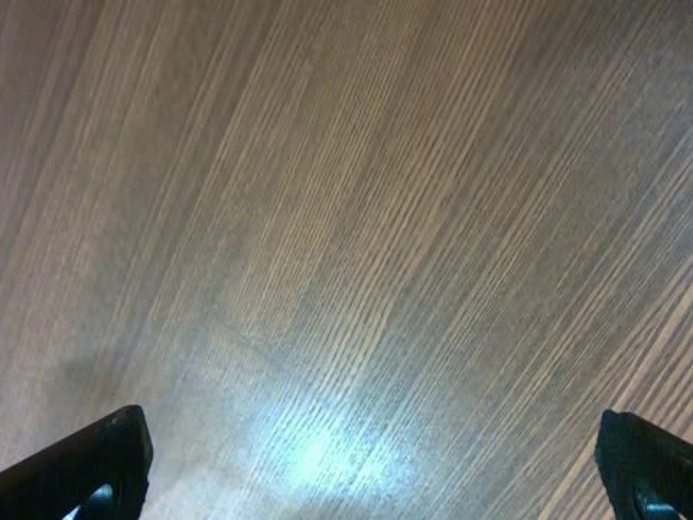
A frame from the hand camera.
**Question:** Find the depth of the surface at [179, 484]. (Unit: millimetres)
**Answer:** Around 325 millimetres

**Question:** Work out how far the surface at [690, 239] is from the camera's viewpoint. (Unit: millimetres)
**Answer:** Around 202 millimetres

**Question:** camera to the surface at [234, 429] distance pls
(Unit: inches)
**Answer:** Around 12.0 inches

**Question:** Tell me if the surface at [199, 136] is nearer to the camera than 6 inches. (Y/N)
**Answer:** N

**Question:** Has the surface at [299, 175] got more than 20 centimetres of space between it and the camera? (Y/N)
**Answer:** Y

